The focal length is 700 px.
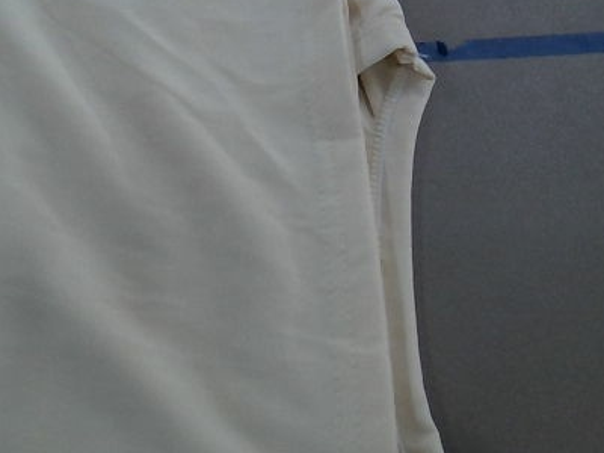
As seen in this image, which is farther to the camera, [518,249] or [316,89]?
[316,89]

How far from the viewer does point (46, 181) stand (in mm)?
262

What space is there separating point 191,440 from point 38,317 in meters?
0.068

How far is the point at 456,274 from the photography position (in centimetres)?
24.9

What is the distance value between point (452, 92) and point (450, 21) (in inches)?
1.39

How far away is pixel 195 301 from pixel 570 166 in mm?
146

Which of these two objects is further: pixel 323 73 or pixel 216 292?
pixel 323 73

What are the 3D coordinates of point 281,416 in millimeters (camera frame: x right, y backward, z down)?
(-7, -231, 62)

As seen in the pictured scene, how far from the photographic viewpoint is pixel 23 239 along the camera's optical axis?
9.89 inches

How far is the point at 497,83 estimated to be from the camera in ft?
0.910

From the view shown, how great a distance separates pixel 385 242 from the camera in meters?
0.252

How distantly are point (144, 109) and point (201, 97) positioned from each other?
0.024 meters

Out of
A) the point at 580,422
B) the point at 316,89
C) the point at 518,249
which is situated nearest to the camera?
the point at 580,422

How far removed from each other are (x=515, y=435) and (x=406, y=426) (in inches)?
1.35

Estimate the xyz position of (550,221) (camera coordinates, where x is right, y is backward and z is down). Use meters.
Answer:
(0.089, -0.253, -0.002)

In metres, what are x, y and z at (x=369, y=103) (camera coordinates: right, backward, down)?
(0.027, -0.279, -0.049)

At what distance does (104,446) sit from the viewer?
0.225 meters

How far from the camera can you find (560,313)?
0.240 m

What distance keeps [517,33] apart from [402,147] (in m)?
0.072

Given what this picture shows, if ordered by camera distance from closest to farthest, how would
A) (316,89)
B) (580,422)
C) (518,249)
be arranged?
(580,422) → (518,249) → (316,89)

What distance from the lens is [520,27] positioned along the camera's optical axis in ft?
0.940

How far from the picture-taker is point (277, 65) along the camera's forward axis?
0.938 feet

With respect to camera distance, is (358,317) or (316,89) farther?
(316,89)
